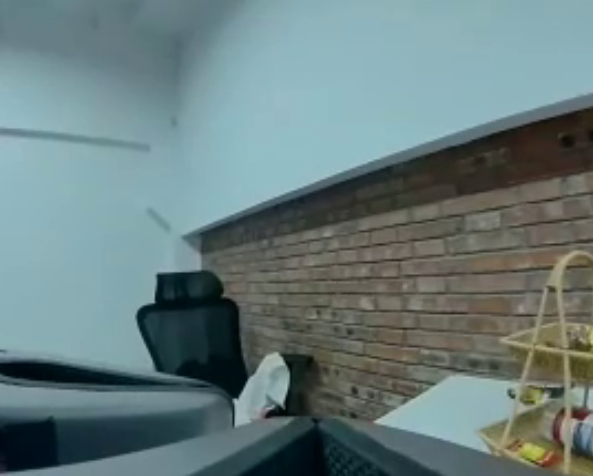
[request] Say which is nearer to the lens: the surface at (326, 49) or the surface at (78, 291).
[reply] That would be the surface at (326, 49).
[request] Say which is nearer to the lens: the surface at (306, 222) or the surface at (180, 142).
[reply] That would be the surface at (306, 222).
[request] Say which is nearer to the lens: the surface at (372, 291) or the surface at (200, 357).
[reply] That would be the surface at (372, 291).
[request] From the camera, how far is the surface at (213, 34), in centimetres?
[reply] Estimated at 207 centimeters.
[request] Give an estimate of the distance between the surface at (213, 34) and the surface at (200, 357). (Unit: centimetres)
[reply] Around 201 centimeters, point to point.
